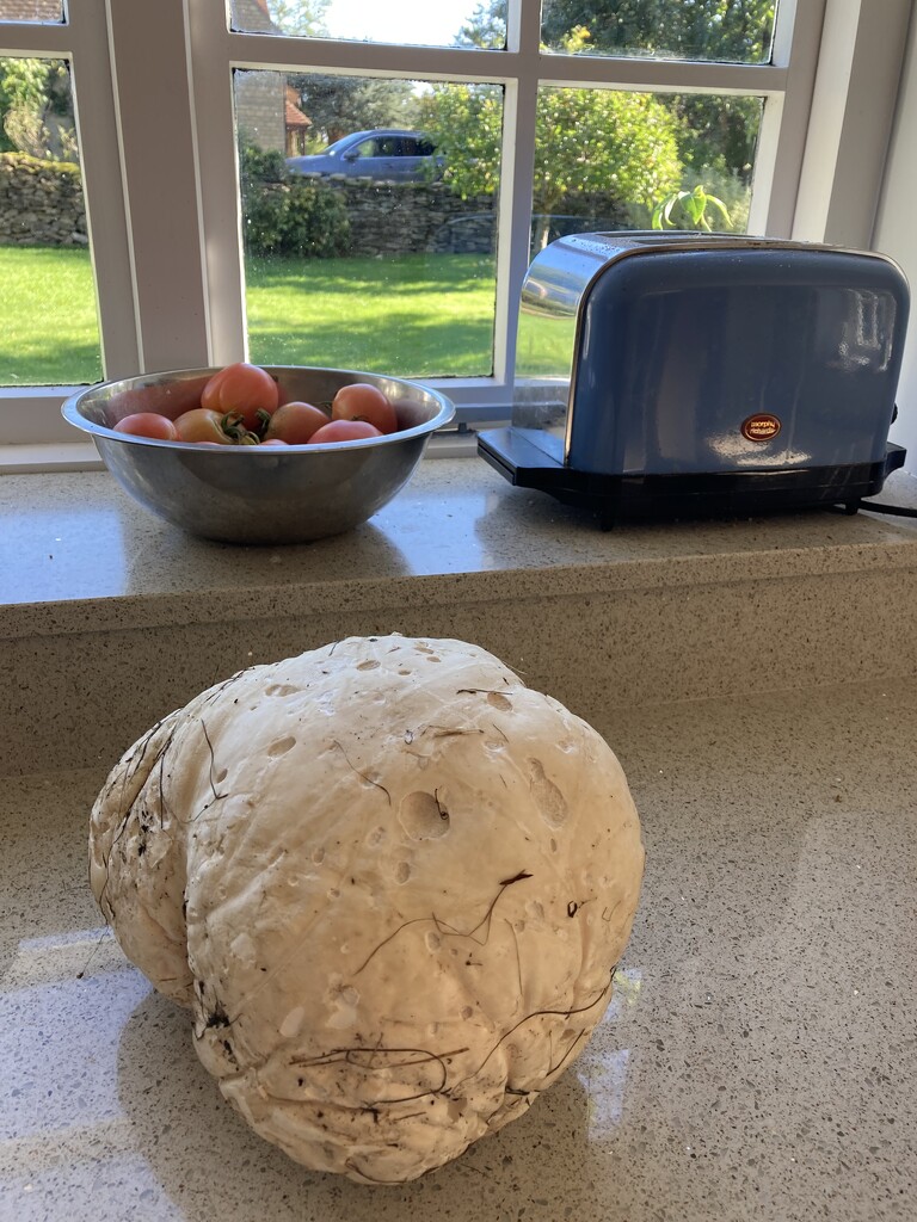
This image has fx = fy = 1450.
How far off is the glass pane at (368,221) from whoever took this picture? around 1.152 m
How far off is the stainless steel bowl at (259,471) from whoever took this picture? around 0.895 m
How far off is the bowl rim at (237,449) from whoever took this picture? around 0.878 m
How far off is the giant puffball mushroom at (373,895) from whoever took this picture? around 0.620 m
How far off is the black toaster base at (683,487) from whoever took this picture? around 0.987 m
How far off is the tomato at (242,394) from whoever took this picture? around 0.986 m
